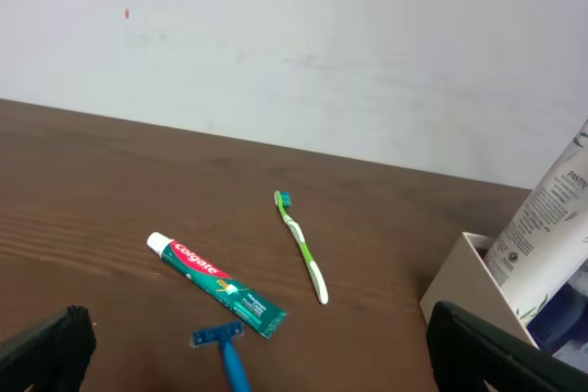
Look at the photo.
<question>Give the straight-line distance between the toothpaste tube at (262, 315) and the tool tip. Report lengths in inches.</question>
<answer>8.2</answer>
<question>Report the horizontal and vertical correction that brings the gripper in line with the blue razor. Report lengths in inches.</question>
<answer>left 1.0, then down 5.9</answer>
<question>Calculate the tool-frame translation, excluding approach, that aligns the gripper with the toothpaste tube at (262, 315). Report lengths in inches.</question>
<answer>right 0.3, then down 5.7</answer>
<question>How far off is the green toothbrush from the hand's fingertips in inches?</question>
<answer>14.3</answer>
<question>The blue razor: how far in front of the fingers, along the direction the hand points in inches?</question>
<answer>5.2</answer>
